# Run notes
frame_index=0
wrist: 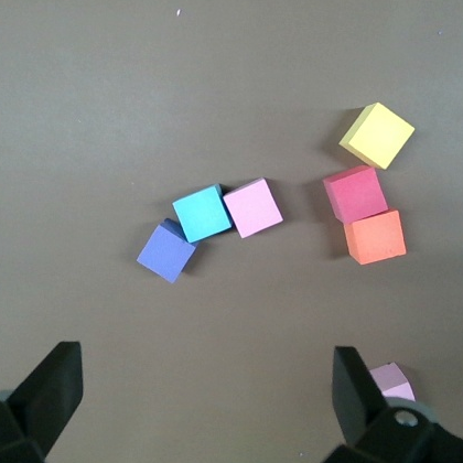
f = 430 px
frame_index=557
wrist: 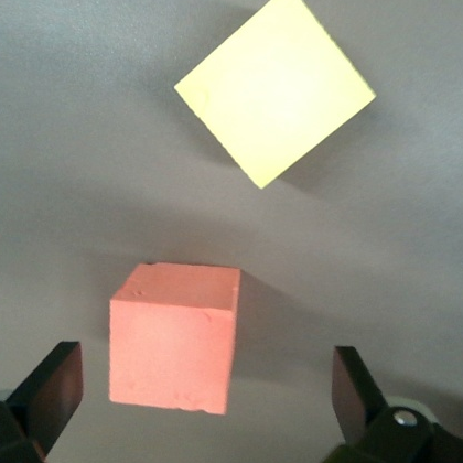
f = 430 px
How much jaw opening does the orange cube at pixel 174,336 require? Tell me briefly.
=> Just about 63 mm.
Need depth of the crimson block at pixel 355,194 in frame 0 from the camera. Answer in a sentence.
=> That's 555 mm.
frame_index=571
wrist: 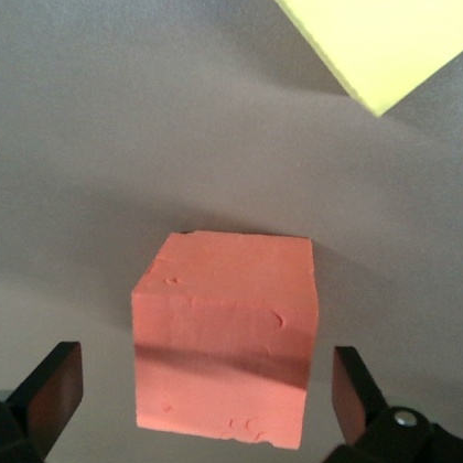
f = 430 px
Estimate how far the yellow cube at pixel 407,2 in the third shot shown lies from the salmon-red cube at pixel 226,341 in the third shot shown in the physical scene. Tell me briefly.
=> Approximately 111 mm.
